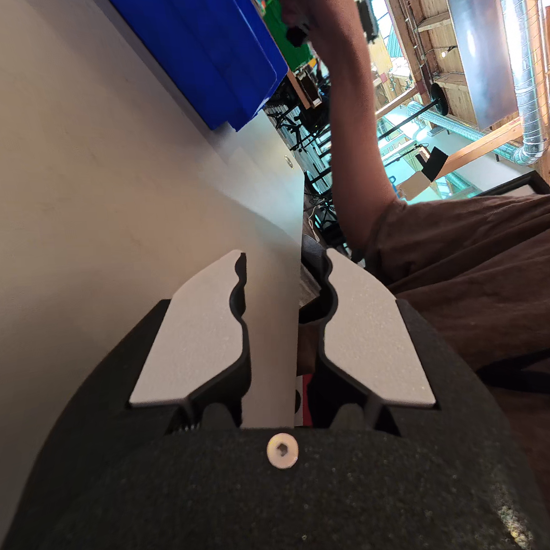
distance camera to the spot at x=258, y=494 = 4.4 cm
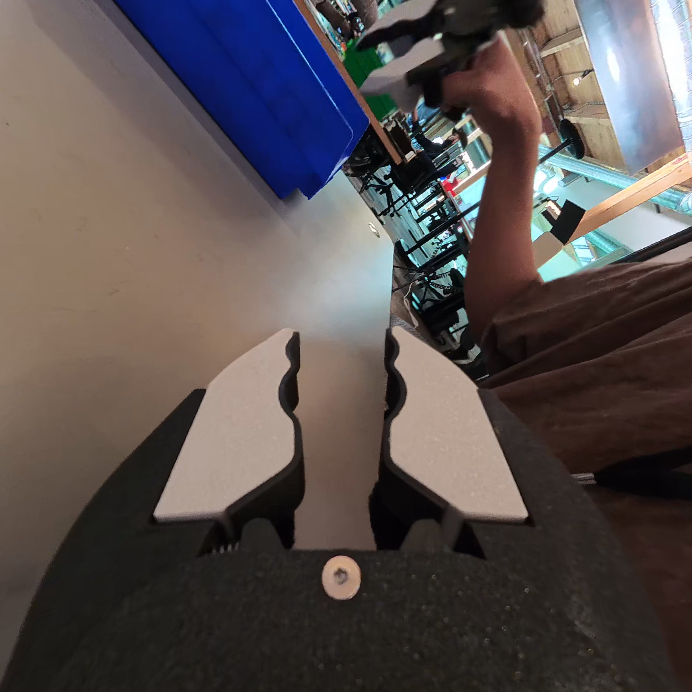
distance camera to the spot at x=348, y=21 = 189.5 cm
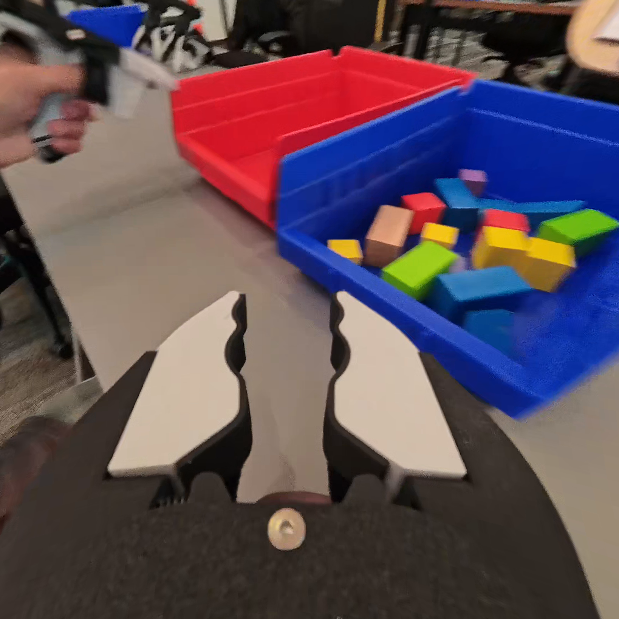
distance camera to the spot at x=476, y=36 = 404.4 cm
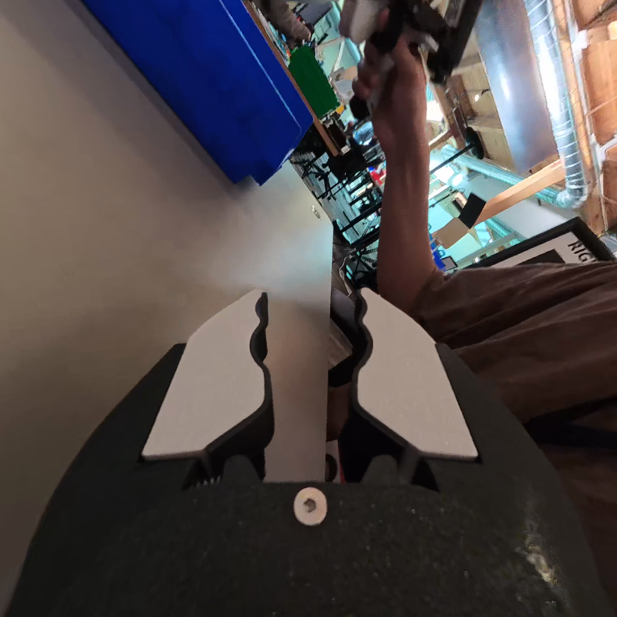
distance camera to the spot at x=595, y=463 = 22.8 cm
